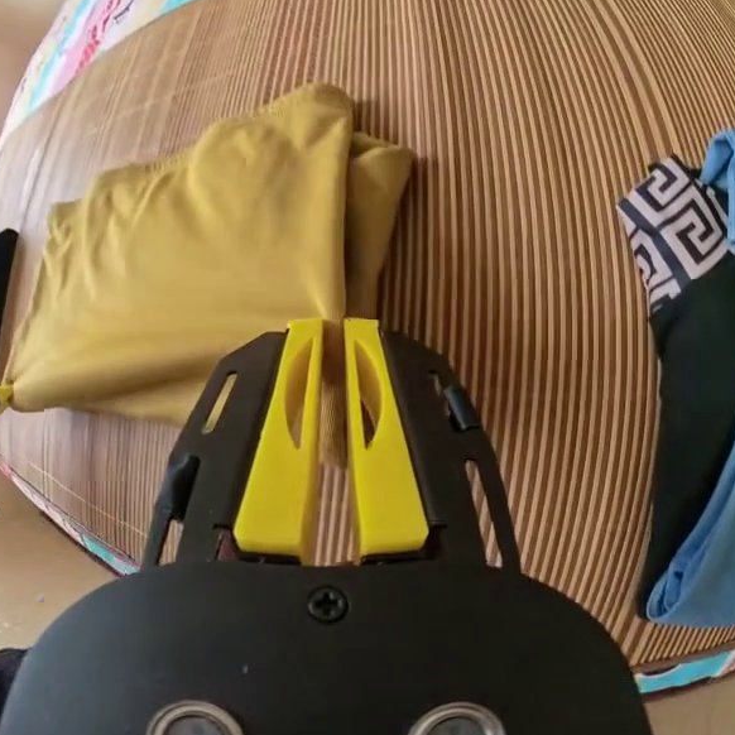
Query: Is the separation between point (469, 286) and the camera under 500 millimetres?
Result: yep
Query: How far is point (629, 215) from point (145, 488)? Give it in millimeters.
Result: 464 millimetres
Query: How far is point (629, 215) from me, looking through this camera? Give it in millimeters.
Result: 184 millimetres
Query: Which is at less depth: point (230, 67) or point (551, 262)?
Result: point (551, 262)
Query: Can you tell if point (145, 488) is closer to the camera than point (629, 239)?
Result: nope
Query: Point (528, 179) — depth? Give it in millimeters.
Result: 214 millimetres
